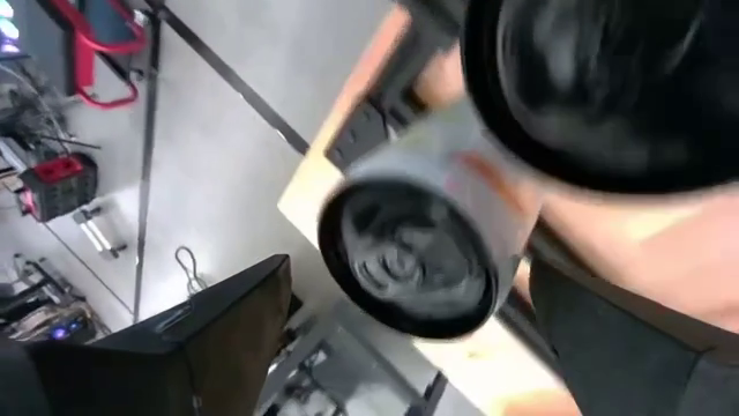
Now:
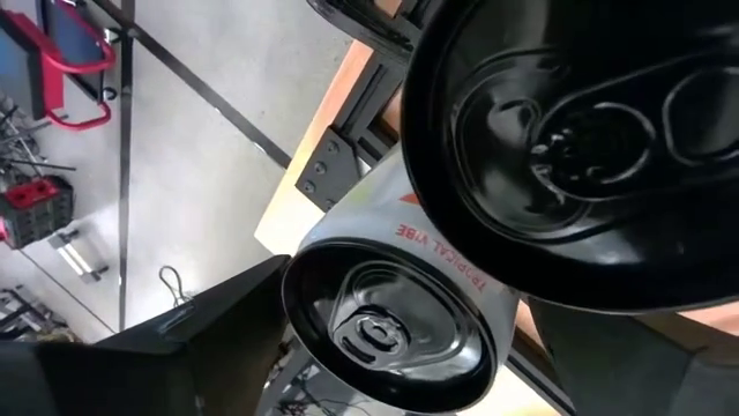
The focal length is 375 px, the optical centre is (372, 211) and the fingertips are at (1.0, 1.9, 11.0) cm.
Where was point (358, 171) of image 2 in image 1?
[387, 138]
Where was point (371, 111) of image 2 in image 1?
[403, 81]
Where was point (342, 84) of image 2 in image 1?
[377, 55]
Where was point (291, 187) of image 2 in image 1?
[319, 157]
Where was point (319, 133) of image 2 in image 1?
[351, 103]
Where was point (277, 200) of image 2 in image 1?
[302, 171]
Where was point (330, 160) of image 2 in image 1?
[360, 128]
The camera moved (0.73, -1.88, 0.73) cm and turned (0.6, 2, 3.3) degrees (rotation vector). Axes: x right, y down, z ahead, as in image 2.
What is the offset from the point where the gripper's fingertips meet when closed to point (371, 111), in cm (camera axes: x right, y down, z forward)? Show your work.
Match in image 1: (403, 81)
Lens distortion: small
Without the rotation = (403, 81) rotated by (-0.6, -2, -3.3) degrees = (382, 84)
Shift in y = 84 − 111 = -27 px
Pixels from centre = 84 − 211 = -127 px
Depth = (focal length × move down − pixels from centre × move ahead) / shift = (375 × (-1.88) − (-127) × 0.73) / (-27) = (-705 − (-92.71)) / (-27) = -612.29 / (-27) = 22.7 cm
Right of the camera = (x − centre x) × depth / focal length = (371 − 372) × 22.7 / 375 = -0.1 cm
Down from the camera = (y − centre y) × depth / focal length = (111 − 211) × 22.7 / 375 = -6.1 cm
Offset = (right, down, depth) − fingertips = (-0.1, -6.1, 22.7) − (1.0, 1.9, 11.0) = (-1.1, -8.0, 11.7) cm
Would closing now pinch that exact spot? no
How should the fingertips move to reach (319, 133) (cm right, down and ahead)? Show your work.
Match in image 1: (351, 103)
Lens distortion: small
Without the rotation = (351, 103) rotated by (-0.6, -2, -3.3) degrees = (332, 109)
Shift in y = 109 − 133 = -24 px
Pixels from centre = 109 − 211 = -102 px
Depth = (focal length × move down − pixels from centre × move ahead) / shift = (375 × (-1.88) − (-102) × 0.73) / (-24) = (-705 − (-74.46)) / (-24) = -630.54 / (-24) = 26.3 cm
Right of the camera = (x − centre x) × depth / focal length = (319 − 372) × 26.3 / 375 = -3.7 cm
Down from the camera = (y − centre y) × depth / focal length = (133 − 211) × 26.3 / 375 = -5.5 cm
Offset = (right, down, depth) − fingertips = (-3.7, -5.5, 26.3) − (1.0, 1.9, 11.0) = (-4.7, -7.4, 15.3) cm
Would closing now pinch that exact spot? no
